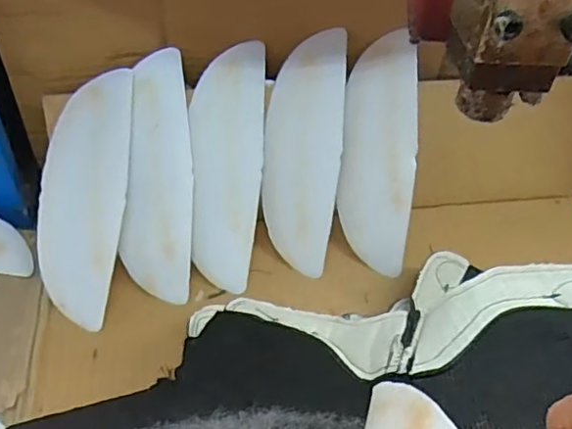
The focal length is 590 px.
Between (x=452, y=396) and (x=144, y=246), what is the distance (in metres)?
0.295

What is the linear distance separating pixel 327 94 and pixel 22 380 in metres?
0.341

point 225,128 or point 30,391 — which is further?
point 225,128

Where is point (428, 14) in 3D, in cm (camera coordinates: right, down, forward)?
(5.5, -7.7, 22.3)

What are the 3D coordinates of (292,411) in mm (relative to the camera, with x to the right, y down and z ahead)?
(3, 101, 299)

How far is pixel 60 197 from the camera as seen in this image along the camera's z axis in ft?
1.645

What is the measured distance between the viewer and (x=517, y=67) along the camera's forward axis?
0.201 meters

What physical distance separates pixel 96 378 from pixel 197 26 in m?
0.306

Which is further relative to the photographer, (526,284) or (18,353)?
(18,353)

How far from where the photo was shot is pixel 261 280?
1.718 ft

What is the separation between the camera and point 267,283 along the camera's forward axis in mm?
521

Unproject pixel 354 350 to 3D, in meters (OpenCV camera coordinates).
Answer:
(0.042, 0.083, 0.359)

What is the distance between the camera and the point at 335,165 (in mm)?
530

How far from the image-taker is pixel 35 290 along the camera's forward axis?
0.501 m

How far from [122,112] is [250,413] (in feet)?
1.018

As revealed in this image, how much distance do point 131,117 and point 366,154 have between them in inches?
8.35

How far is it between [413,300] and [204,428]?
0.229m

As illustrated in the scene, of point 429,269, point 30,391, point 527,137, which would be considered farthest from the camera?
point 527,137

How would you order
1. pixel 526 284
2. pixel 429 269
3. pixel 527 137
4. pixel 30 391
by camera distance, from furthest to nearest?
pixel 527 137 → pixel 429 269 → pixel 30 391 → pixel 526 284

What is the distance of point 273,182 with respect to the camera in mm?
537

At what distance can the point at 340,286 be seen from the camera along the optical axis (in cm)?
52.6

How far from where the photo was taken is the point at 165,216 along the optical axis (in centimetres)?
50.8

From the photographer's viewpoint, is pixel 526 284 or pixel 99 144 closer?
pixel 526 284
